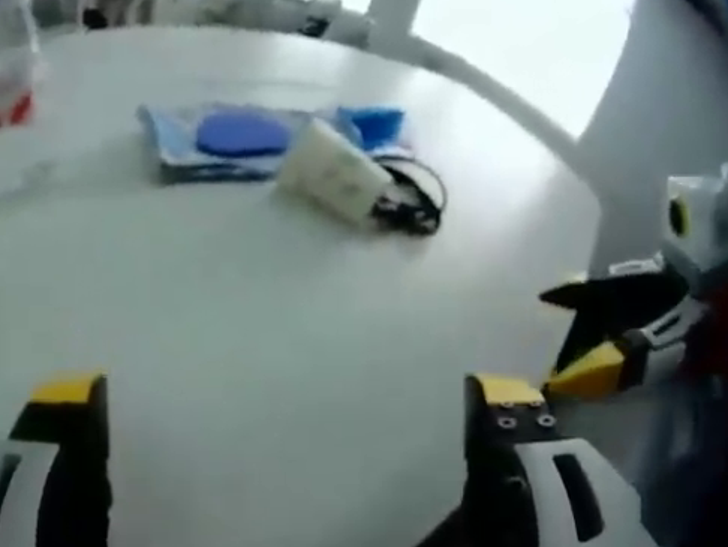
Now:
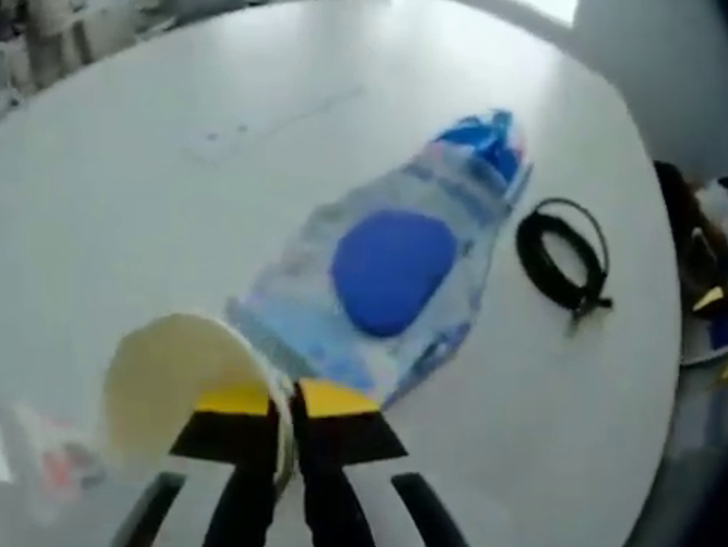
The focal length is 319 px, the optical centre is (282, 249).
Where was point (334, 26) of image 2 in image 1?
[332, 61]
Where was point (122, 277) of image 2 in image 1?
[96, 107]
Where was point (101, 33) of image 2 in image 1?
[165, 13]
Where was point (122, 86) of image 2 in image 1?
[155, 42]
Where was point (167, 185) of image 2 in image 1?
[148, 85]
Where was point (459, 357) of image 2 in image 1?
[255, 187]
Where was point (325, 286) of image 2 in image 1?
[195, 128]
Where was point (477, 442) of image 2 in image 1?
[237, 230]
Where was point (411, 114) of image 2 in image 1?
[331, 107]
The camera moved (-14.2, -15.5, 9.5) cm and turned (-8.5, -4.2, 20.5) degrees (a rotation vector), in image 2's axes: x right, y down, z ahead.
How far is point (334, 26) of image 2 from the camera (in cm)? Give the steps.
In image 1: (332, 61)
Lens distortion: too large to triangulate
Depth ≈ 59.8 cm
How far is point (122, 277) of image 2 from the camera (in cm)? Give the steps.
In image 1: (96, 107)
Lens distortion: too large to triangulate
Depth ≈ 21.8 cm
